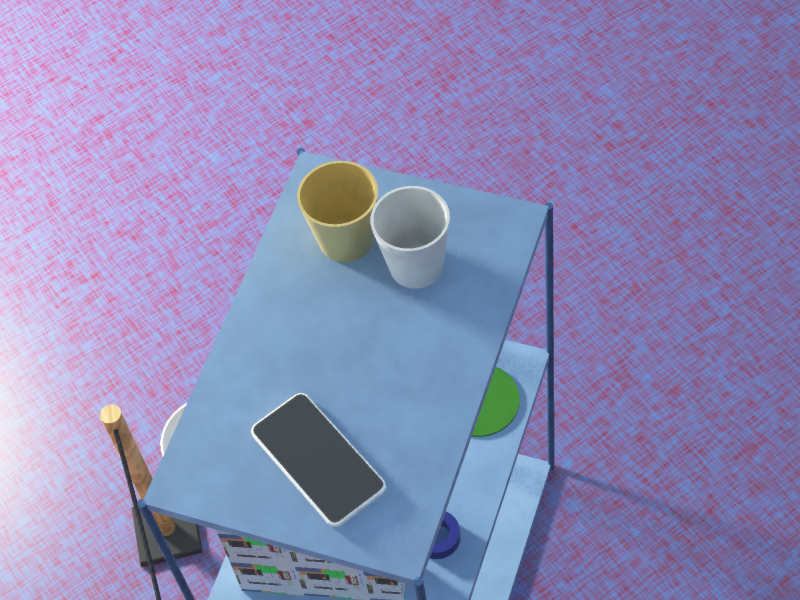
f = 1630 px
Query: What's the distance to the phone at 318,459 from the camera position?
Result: 1.65 m
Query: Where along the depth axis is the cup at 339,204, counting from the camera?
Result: 1.80 m
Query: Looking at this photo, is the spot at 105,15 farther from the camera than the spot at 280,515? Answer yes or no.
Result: yes
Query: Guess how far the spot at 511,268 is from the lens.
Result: 1.76 m
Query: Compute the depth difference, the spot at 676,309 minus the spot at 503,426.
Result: 0.46 m
